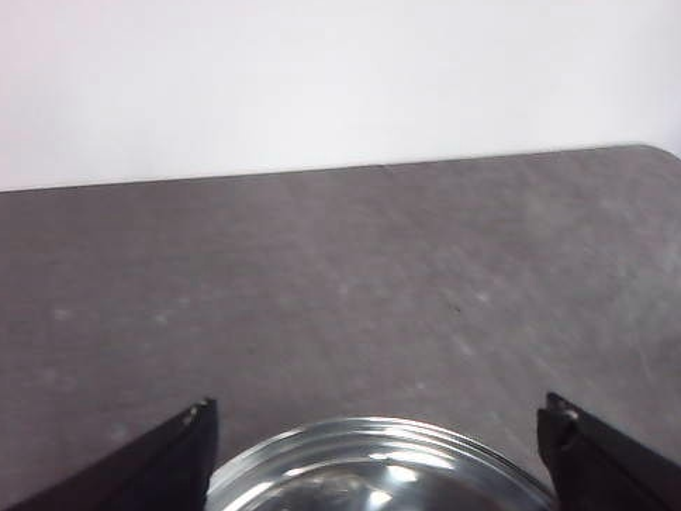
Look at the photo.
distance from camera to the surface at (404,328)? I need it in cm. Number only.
64.2

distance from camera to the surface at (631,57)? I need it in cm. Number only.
98.1

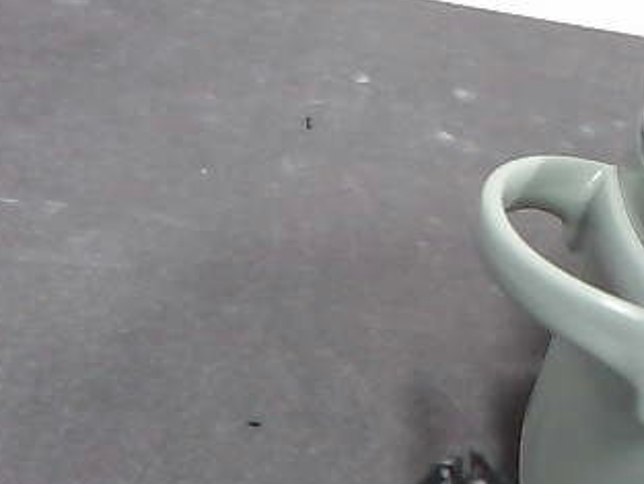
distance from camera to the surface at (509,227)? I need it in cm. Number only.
19.6

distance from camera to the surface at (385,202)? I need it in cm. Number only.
45.3

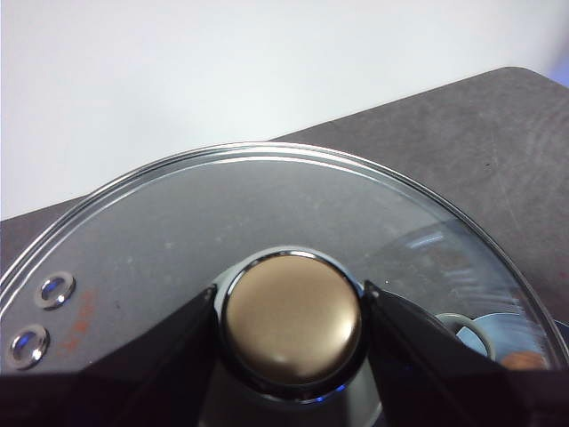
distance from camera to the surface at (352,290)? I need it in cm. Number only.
11.4

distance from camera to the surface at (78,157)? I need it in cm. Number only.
71.6

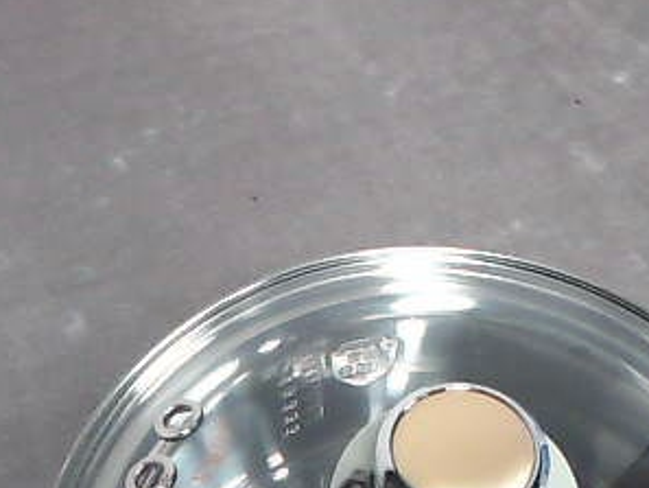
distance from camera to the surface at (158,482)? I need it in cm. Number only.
33.2

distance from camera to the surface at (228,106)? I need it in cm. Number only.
65.8

